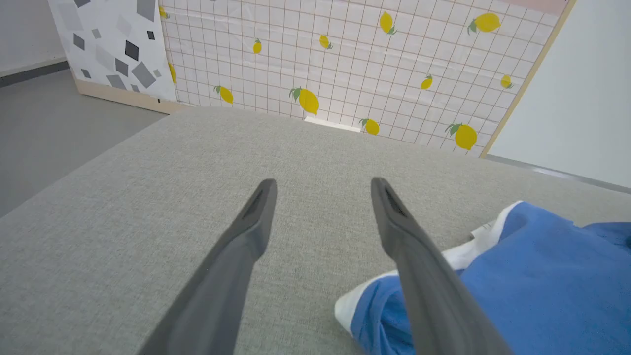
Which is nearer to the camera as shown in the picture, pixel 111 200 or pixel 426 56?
pixel 111 200

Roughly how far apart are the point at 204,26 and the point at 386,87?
2.147 feet

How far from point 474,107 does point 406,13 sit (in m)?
0.376

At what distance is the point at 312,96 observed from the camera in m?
0.879

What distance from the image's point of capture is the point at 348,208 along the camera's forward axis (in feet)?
0.790

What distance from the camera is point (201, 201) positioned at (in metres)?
0.232

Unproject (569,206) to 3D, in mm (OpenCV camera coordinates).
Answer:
(339, 51, 304)

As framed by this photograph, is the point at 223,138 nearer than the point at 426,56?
Yes

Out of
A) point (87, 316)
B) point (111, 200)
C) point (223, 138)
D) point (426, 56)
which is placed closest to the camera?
point (87, 316)

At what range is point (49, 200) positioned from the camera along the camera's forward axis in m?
0.218

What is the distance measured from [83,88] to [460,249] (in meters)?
1.547

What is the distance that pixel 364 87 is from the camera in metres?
0.826

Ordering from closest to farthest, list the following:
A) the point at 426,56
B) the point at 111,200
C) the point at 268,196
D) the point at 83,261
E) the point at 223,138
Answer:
the point at 268,196
the point at 83,261
the point at 111,200
the point at 223,138
the point at 426,56

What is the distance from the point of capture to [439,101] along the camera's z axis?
80.3cm

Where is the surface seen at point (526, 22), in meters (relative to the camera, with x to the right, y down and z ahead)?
(0.592, -0.406, 0.642)

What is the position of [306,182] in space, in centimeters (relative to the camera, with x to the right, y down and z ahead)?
(-0.9, 1.6, 26.5)

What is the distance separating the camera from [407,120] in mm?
861

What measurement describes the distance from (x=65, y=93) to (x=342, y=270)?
162.9 centimetres

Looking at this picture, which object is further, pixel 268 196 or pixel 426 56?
pixel 426 56

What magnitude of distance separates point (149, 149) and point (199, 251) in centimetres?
18.3

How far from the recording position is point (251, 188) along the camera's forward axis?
25.1 centimetres

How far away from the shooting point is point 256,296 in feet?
0.543

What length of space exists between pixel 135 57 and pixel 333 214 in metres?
1.117
